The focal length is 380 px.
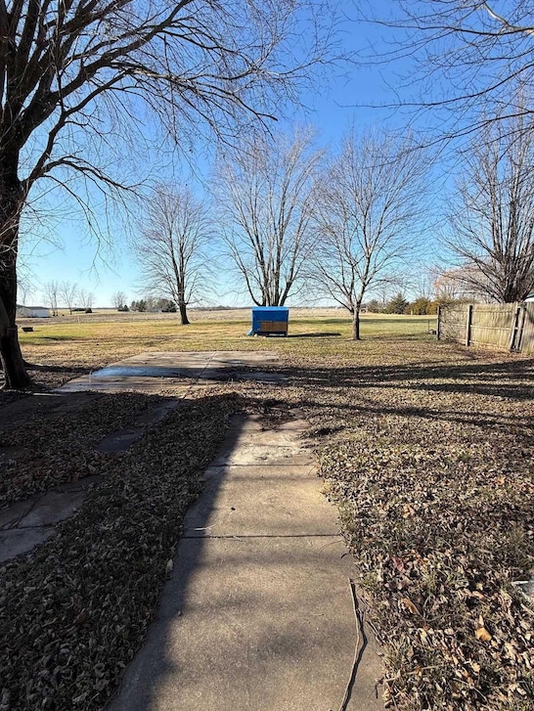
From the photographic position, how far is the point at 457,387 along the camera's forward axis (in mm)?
7375

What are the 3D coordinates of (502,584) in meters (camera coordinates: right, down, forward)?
(1.22, 1.19, 2.01)

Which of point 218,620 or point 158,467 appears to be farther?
point 158,467

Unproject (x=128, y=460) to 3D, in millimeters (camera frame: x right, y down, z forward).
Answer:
(-1365, 1035, 3699)

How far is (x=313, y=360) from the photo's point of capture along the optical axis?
38.8ft

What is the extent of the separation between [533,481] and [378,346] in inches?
523

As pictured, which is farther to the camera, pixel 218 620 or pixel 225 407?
pixel 225 407

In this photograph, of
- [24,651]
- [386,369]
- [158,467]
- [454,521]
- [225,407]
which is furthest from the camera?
[386,369]

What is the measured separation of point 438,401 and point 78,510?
5458mm

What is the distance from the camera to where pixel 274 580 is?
6.88 feet

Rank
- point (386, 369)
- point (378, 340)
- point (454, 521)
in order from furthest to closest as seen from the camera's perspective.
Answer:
1. point (378, 340)
2. point (386, 369)
3. point (454, 521)

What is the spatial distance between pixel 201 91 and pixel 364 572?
7646 millimetres

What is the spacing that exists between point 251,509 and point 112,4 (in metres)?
7.00

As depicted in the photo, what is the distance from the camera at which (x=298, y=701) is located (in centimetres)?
144

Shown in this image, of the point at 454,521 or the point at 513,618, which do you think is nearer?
the point at 513,618

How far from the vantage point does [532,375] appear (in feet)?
28.9

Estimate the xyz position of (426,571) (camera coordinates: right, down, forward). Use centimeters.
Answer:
(88, 119, 212)

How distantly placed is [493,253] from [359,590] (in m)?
16.9

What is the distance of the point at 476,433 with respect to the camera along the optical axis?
14.9 ft

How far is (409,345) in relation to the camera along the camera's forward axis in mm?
16737

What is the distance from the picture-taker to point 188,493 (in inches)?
120

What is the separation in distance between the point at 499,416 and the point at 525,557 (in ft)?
11.7

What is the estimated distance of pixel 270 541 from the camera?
2.47m
